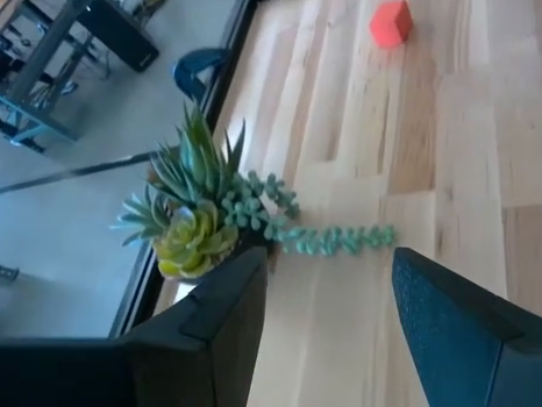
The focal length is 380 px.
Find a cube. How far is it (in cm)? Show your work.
Location: (390, 25)
Endpoints: (371, 30), (411, 17)
Apparent span = sqrt((411 - 371)^2 + (30 - 17)^2) = 42 px
True span ≈ 4.1 cm
Distance = focal length * true span / apparent span = 380 * 4.1 / 42 = 37.1 cm
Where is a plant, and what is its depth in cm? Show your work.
Location: (194, 244)
Endpoints: (161, 271), (218, 215)
Apparent span = sqrt((218 - 161)^2 + (271 - 215)^2) = 80 px
True span ≈ 6.0 cm
Distance = focal length * true span / apparent span = 380 * 6.0 / 80 = 28.5 cm
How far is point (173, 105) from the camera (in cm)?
269.0
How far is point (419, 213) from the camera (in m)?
0.285
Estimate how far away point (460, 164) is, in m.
0.287
